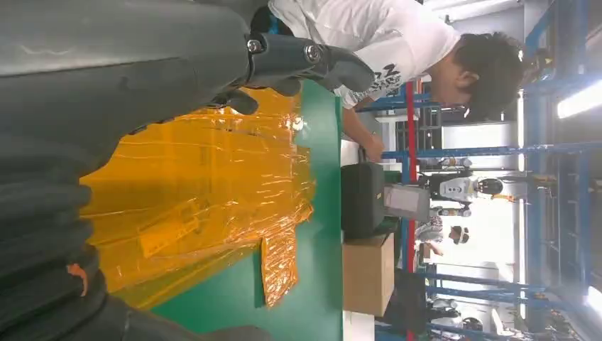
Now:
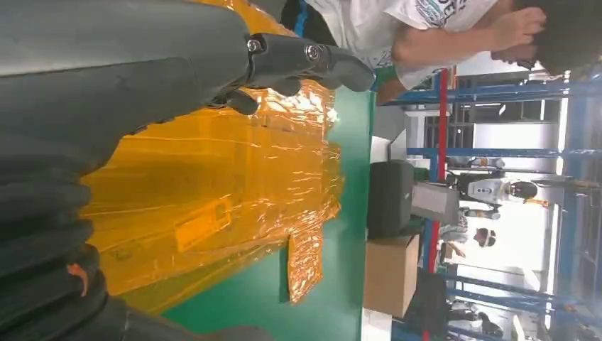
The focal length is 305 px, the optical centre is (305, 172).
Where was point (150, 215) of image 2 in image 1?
[111, 220]
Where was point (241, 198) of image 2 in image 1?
[209, 201]
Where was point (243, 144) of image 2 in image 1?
[207, 148]
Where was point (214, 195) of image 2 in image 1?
[179, 198]
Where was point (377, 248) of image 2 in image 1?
[352, 249]
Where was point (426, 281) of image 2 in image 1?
[406, 281]
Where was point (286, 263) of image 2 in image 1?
[260, 267]
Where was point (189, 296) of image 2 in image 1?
[158, 303]
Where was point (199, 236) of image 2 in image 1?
[166, 240]
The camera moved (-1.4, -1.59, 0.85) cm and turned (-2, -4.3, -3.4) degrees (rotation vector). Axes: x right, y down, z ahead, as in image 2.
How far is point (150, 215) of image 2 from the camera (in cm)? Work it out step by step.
Match in image 1: (111, 220)
Lens distortion: small
With the camera's turn undone = (111, 220) rotated by (2, 4.3, 3.4) degrees = (140, 197)
Shift in y = 197 - 215 = -18 px
Pixels from centre = 197 - 172 = 25 px
Depth = (focal length · move down - pixels from centre · move ahead) / shift = (305 · (-1.59) - 25 · 0.85) / (-18) = (-484.95 - 21.25) / (-18) = -506.2 / (-18) = 28.1 cm
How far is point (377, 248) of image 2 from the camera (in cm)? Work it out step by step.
Match in image 1: (352, 249)
Lens distortion: small
With the camera's turn undone = (352, 249) rotated by (2, 4.3, 3.4) degrees = (371, 242)
Shift in x = 371 - 377 = -6 px, too small to triangulate
Depth by eye ≈ 93.7 cm
